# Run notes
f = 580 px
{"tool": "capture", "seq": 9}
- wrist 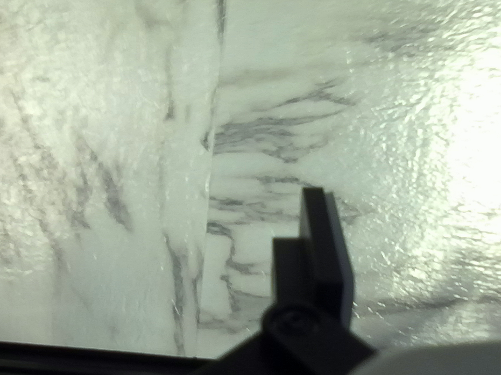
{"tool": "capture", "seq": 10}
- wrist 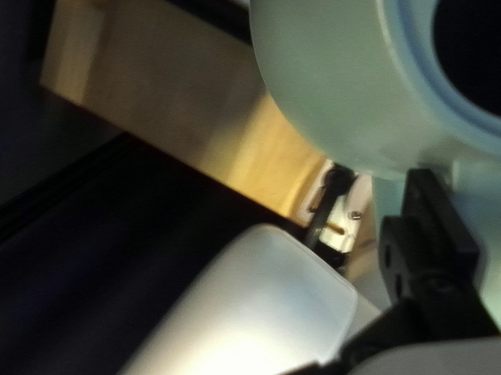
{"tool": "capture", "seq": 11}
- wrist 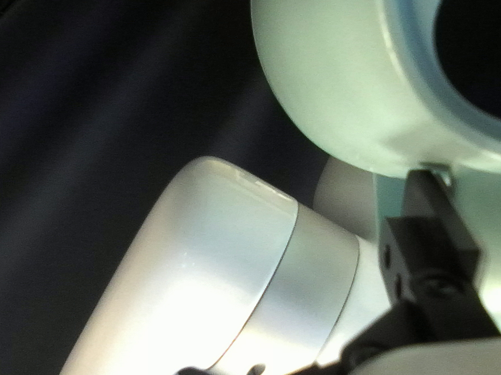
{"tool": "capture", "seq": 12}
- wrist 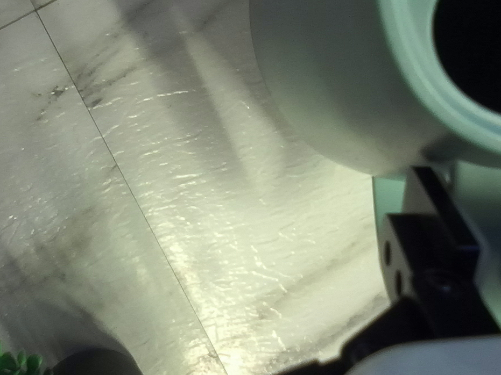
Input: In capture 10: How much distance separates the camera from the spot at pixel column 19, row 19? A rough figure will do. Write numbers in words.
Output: five hundred fifty-eight millimetres
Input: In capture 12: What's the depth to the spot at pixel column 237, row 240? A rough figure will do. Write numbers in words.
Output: three hundred twenty-three millimetres
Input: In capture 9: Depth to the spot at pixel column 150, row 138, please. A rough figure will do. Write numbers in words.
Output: three hundred seventy-four millimetres
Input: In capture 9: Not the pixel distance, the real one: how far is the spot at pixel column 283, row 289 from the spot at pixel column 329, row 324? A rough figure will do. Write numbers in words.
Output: nineteen millimetres
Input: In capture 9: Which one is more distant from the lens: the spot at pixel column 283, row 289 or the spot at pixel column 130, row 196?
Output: the spot at pixel column 130, row 196
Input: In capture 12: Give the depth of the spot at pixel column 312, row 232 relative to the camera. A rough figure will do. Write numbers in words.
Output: three hundred nineteen millimetres
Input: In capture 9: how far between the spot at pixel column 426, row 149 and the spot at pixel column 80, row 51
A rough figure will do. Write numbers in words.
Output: two hundred twenty-four millimetres
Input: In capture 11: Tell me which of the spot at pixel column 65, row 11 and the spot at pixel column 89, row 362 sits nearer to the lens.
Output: the spot at pixel column 89, row 362
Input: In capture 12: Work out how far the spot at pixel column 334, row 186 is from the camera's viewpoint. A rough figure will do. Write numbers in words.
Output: three hundred thirteen millimetres
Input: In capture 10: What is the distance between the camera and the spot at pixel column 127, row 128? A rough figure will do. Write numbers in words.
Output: five hundred seventy-two millimetres
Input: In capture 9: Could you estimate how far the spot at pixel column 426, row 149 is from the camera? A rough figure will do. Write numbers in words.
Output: three hundred seventy-six millimetres
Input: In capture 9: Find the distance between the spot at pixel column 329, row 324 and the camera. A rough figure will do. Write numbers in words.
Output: ninety-nine millimetres
